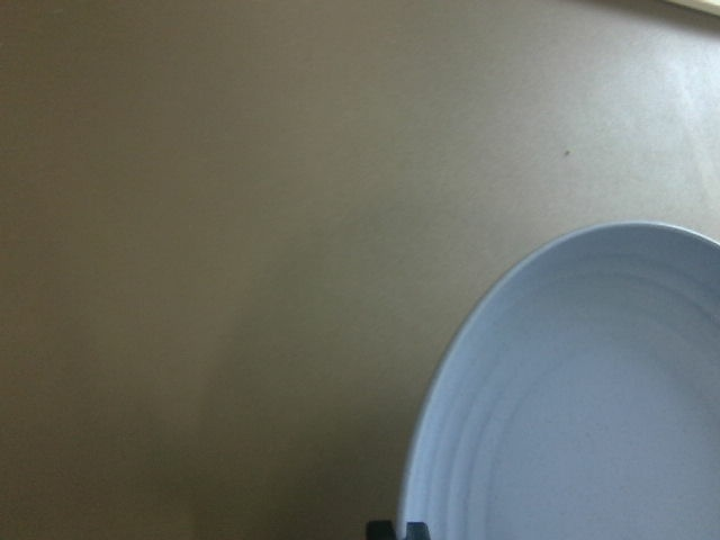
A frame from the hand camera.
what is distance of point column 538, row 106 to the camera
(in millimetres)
296 mm
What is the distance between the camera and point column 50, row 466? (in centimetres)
16.6 cm
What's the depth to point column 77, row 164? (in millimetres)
188 mm
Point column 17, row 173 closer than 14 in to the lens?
yes
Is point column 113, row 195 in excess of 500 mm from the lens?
no
